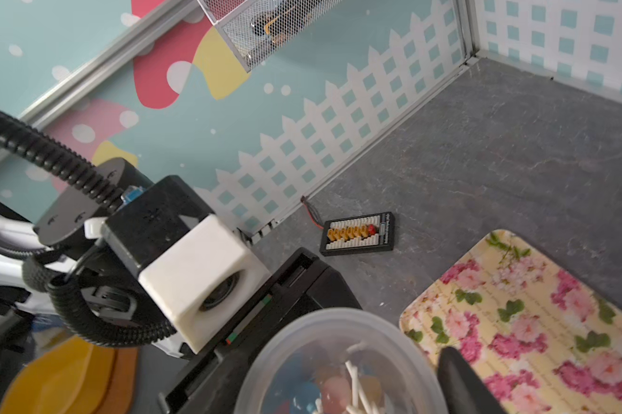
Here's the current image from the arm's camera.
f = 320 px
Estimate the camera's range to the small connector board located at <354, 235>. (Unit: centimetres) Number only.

59.6

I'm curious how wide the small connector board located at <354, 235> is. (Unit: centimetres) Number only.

6.7

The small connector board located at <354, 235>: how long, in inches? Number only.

5.6

